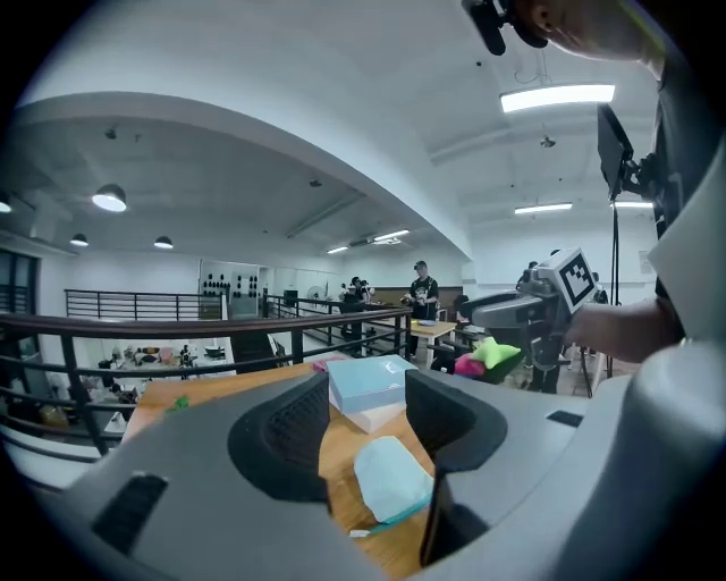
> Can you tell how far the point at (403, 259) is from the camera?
roughly 18.8ft
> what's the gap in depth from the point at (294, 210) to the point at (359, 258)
roughly 6.8ft
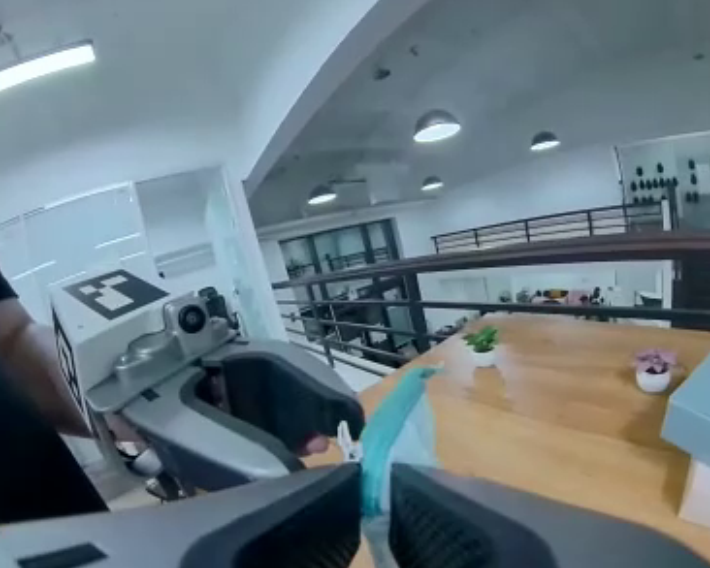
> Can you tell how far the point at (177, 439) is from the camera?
roughly 0.4ft
